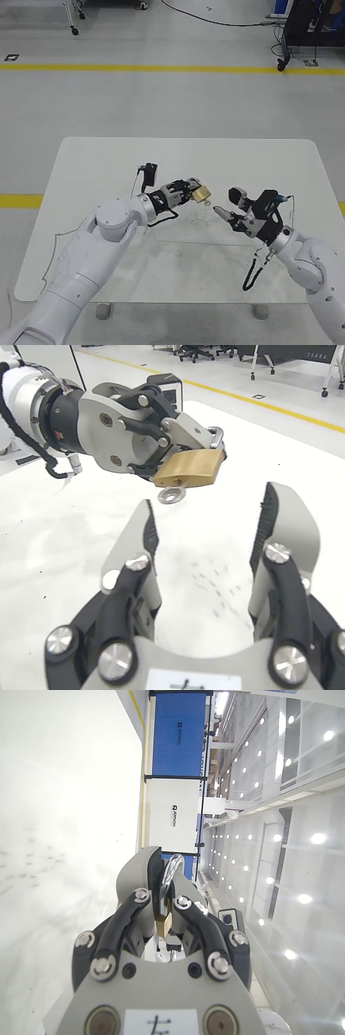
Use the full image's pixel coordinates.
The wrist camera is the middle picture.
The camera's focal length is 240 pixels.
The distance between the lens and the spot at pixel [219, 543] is 33 cm.
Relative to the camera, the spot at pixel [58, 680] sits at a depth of 7 cm.
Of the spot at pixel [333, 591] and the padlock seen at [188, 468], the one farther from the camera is the spot at pixel [333, 591].
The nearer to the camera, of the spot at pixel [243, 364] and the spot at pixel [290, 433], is the spot at pixel [290, 433].
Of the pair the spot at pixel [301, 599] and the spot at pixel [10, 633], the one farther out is the spot at pixel [10, 633].
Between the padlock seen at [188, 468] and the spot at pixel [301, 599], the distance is 11 cm.
